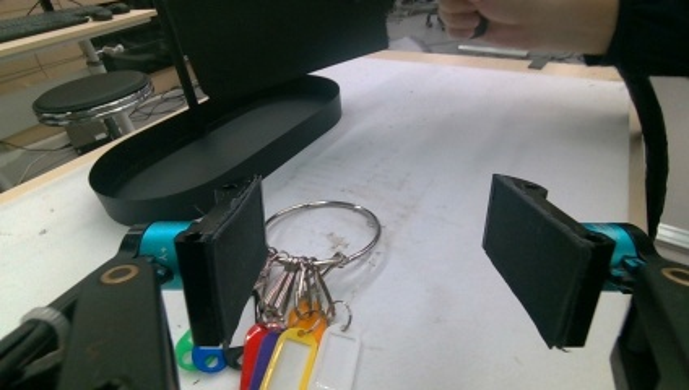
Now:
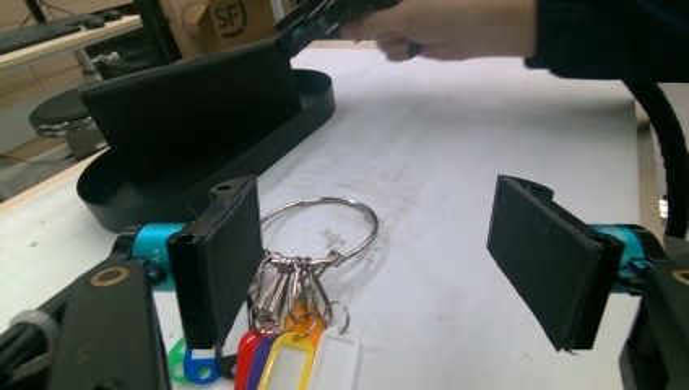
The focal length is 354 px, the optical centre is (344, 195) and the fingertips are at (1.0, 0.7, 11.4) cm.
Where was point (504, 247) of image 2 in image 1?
[499, 246]
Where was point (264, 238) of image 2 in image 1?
[270, 238]
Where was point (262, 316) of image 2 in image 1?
[268, 311]
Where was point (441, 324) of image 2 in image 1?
[437, 326]
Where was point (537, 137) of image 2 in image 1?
[536, 148]
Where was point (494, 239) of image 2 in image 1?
[489, 238]
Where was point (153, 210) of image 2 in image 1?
[161, 205]
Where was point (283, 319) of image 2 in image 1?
[288, 315]
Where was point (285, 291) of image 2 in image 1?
[290, 289]
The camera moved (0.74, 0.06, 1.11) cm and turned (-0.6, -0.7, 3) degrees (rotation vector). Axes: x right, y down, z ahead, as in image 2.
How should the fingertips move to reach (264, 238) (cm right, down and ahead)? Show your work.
Same point in image 1: (270, 238)
Lens distortion: small
Without the rotation = (270, 238) rotated by (0.6, 0.7, -3) degrees = (277, 238)
Disparity in x = 277 - 264 = 13 px
Pixels from centre = 277 - 344 = -67 px
Depth = (focal length * move right - pixels from centre * move ahead) / disparity = (354 * 0.74 - (-67) * 1.11) / 13 = (261.96 - (-74.37)) / 13 = 336.33 / 13 = 25.9 cm
Right of the camera = (x - centre x) * depth / focal length = (264 - 344) * 25.9 / 354 = -5.9 cm
Down from the camera = (y - centre y) * depth / focal length = (238 - 195) * 25.9 / 354 = 3.1 cm
Offset = (right, down, depth) - fingertips = (-5.9, 3.1, 25.9) - (1.0, 0.7, 11.4) = (-6.9, 2.4, 14.5) cm
Would closing now pinch that exact spot? no
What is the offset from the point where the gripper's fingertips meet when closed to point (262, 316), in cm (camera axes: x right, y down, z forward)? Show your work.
Same point in image 1: (268, 311)
Lens distortion: small
Without the rotation = (268, 311) rotated by (0.6, 0.7, -3) degrees = (279, 310)
Disparity in x = 279 - 262 = 17 px
Pixels from centre = 279 - 344 = -65 px
Depth = (focal length * move right - pixels from centre * move ahead) / disparity = (354 * 0.74 - (-65) * 1.11) / 17 = (261.96 - (-72.15)) / 17 = 334.11 / 17 = 19.7 cm
Right of the camera = (x - centre x) * depth / focal length = (262 - 344) * 19.7 / 354 = -4.6 cm
Down from the camera = (y - centre y) * depth / focal length = (316 - 195) * 19.7 / 354 = 6.7 cm
Offset = (right, down, depth) - fingertips = (-4.6, 6.7, 19.7) - (1.0, 0.7, 11.4) = (-5.6, 6.0, 8.3) cm
Would closing now pinch that exact spot? no
